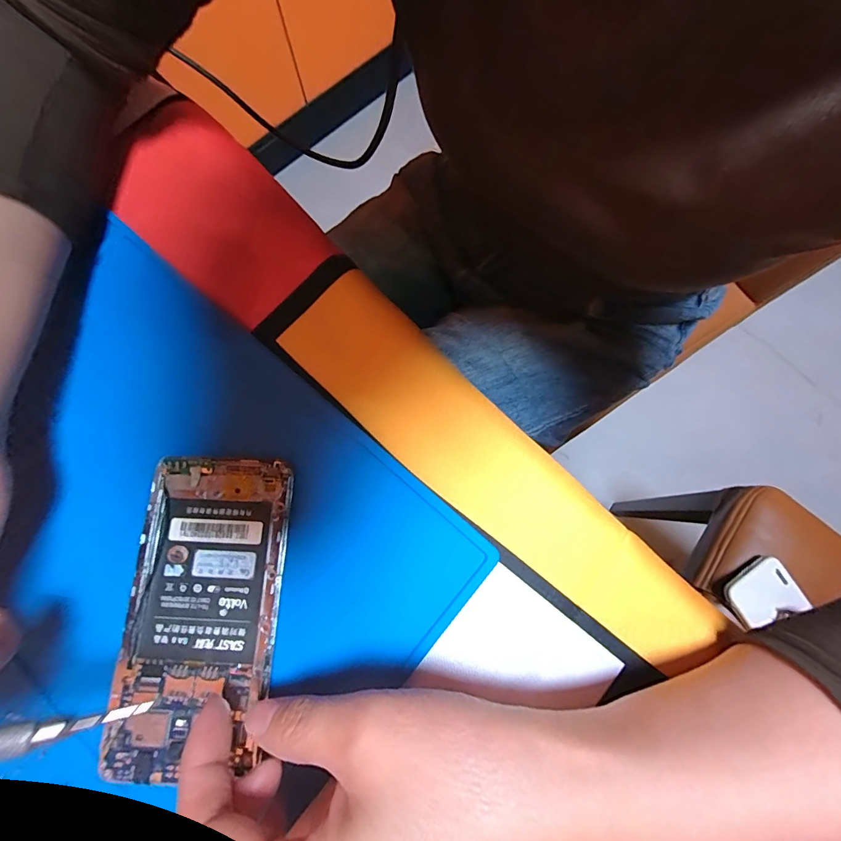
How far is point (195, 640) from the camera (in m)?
0.185
